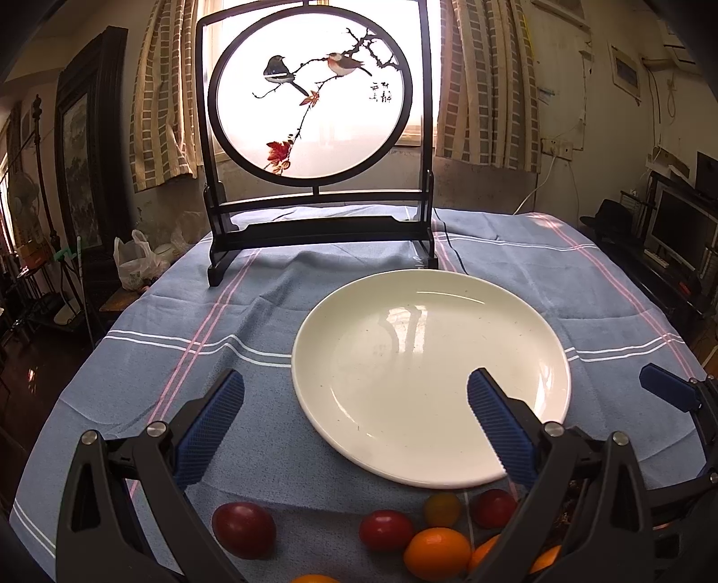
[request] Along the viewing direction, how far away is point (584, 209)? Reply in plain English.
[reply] The distance between the lens and point (584, 209) is 94.7 cm.
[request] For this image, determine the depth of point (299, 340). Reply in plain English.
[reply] The z-distance from the camera to point (299, 340) is 23.8 cm.
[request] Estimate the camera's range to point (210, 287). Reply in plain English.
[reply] From the lens, point (210, 287) is about 39.0 cm away.
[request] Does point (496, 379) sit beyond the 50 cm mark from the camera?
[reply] No
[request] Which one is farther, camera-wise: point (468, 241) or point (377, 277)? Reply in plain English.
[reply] Of point (468, 241) and point (377, 277), the more remote from the camera is point (468, 241).
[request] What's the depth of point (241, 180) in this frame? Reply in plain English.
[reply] In camera coordinates, point (241, 180) has a depth of 104.0 cm.
